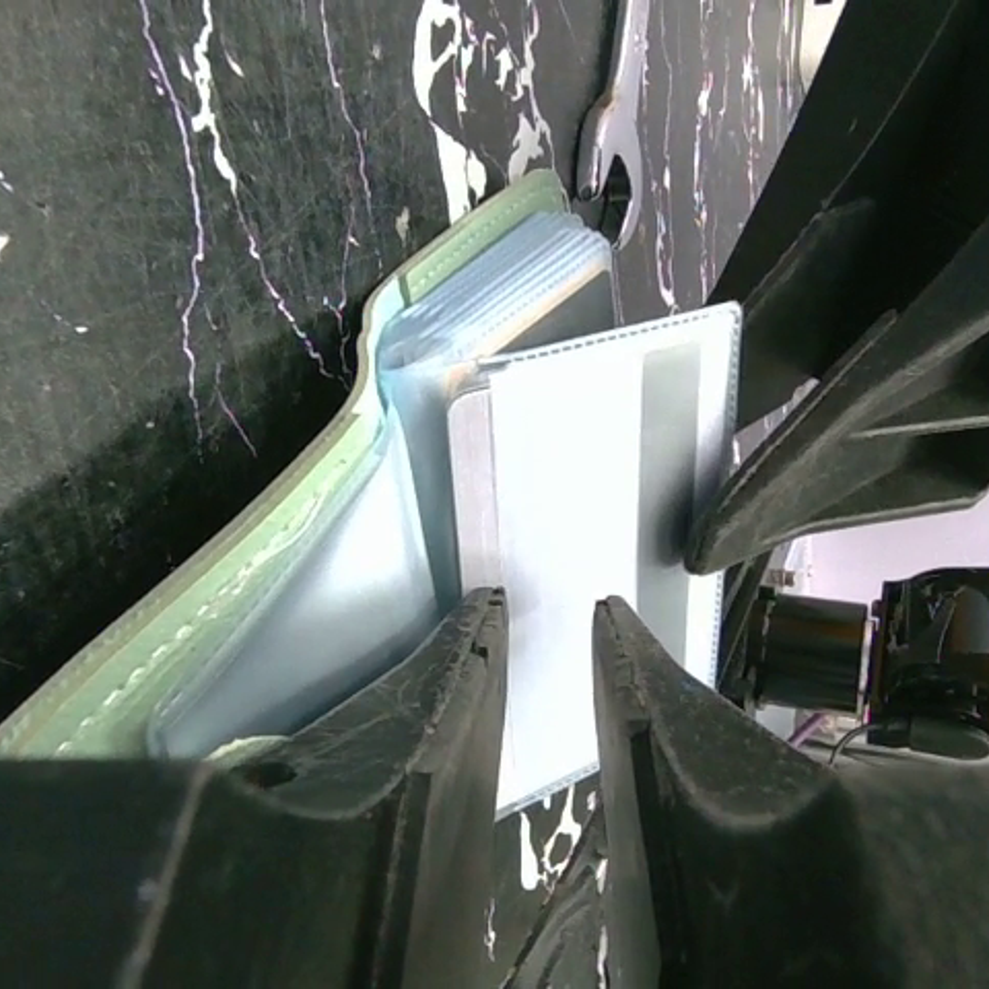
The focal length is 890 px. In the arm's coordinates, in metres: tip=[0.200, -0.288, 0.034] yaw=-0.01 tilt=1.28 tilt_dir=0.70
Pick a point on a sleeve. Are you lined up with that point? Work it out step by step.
Sleeve: at (592, 464)
Spot straight below the gripper: (541, 608)
Error right in the picture ≈ 0.004 m
Error up in the picture ≈ 0.024 m
Picture right, in the arm's axes = (cos(yaw), sin(yaw)) = (cos(-0.01), sin(-0.01)) = (1.000, -0.010)
Picture up, in the arm's axes = (-sin(yaw), cos(yaw)) = (0.010, 1.000)
Move = error right × picture right + error up × picture up = 0.004 × (1.000, -0.010) + 0.024 × (0.010, 1.000) = (0.004, 0.024) m
Goal = tip + move = (0.200, -0.288) + (0.004, 0.024) = (0.204, -0.264) m
Distance to move = √(0.004² + 0.024²) = 0.024 m
Lined up (within 0.02 m)? 0.024 ≥ 0.02, so no
